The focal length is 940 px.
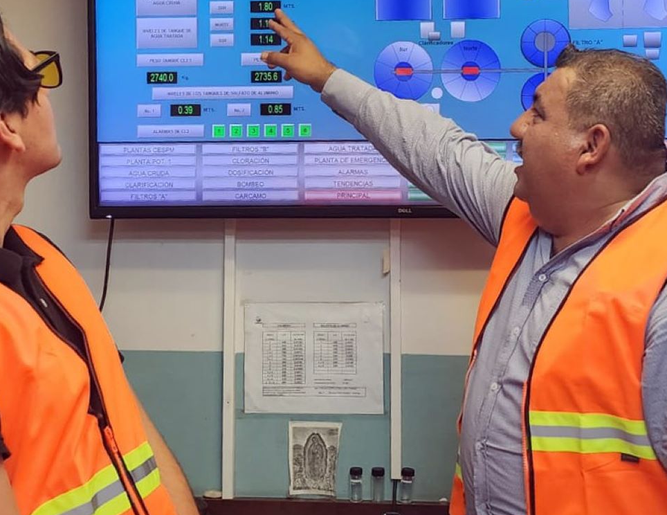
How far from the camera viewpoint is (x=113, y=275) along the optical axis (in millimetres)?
2406

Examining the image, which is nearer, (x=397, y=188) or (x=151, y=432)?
(x=151, y=432)

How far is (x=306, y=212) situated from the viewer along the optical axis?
7.35ft

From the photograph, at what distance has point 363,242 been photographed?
7.55 feet

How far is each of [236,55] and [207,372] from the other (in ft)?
2.56

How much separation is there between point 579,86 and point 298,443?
3.74ft

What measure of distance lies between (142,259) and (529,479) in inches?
48.2

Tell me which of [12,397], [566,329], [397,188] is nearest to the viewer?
[12,397]

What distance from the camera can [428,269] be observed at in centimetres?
228

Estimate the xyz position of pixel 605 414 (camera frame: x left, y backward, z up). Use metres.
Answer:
(-0.45, -1.51, -0.26)

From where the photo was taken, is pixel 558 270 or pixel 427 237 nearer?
pixel 558 270

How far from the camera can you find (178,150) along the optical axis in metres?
2.28

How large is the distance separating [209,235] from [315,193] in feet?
1.01

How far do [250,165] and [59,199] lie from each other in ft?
1.70

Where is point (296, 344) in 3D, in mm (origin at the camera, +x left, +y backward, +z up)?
(89, -2327, -214)

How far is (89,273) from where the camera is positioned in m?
2.41

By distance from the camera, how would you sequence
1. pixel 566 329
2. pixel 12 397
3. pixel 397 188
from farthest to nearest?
pixel 397 188
pixel 566 329
pixel 12 397

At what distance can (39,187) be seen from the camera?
242cm

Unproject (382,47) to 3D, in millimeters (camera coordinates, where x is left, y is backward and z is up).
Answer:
(-117, -2203, 492)

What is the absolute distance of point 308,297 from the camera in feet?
7.64

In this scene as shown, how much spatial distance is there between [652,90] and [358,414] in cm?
108

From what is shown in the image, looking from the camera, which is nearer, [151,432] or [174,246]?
[151,432]

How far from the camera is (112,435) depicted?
4.33 feet
